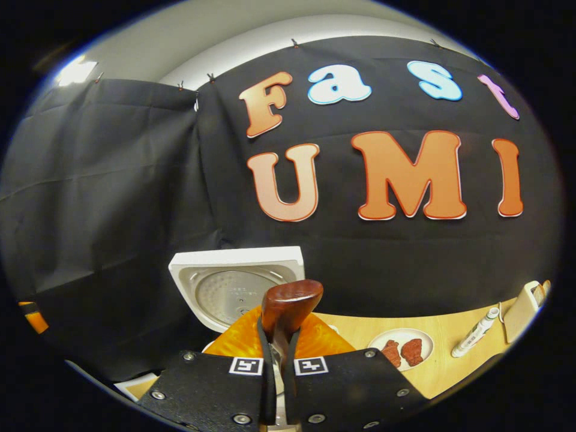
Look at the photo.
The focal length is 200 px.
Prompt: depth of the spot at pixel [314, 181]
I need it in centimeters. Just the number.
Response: 62.9

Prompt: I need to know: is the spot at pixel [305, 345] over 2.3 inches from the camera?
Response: yes

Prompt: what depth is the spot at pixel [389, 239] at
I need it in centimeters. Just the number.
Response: 55.0

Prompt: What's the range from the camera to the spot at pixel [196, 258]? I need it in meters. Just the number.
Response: 0.271

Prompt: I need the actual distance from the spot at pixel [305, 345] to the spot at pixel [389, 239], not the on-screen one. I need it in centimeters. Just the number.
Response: 56.0

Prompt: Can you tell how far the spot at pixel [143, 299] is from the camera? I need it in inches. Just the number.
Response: 20.7

